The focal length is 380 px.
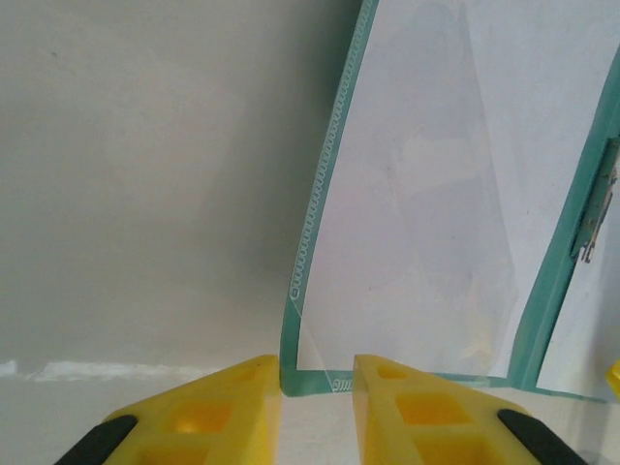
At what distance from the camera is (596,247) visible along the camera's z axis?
0.995 ft

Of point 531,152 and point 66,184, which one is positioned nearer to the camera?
point 66,184

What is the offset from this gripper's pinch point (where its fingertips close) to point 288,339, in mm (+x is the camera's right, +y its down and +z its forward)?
(-8, -2, 23)

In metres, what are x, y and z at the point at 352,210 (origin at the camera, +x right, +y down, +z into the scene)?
(0.017, -0.009, 0.155)

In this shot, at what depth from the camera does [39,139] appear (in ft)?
0.32

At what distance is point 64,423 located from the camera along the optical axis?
0.11 metres

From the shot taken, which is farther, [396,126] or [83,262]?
[396,126]

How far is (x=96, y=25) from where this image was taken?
0.10m

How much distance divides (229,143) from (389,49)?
7.7 centimetres

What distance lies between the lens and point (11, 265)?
0.322 ft

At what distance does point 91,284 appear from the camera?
0.11 metres

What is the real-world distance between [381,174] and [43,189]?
4.68 inches

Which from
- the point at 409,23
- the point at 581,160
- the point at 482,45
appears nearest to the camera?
the point at 409,23

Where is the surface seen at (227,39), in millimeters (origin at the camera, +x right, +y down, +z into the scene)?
(-26, -60, 118)

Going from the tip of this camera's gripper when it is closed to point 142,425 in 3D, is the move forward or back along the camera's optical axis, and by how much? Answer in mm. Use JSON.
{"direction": "back", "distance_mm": 33}

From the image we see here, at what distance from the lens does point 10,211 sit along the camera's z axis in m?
0.10

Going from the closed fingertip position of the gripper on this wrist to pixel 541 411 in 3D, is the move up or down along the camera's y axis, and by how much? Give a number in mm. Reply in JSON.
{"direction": "down", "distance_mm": 110}

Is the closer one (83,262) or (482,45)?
(83,262)

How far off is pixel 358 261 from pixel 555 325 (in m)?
0.22

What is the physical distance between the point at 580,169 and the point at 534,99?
0.08 meters

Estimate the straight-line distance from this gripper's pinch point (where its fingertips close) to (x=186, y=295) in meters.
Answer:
0.06

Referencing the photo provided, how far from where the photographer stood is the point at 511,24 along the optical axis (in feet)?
0.63

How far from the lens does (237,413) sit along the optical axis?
6.5 centimetres

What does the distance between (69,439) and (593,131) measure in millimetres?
337

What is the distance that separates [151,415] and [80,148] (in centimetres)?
7.5

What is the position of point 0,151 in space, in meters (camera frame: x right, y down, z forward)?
(-0.076, -0.020, 0.093)

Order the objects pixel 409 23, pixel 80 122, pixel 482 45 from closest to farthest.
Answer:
pixel 80 122 < pixel 409 23 < pixel 482 45
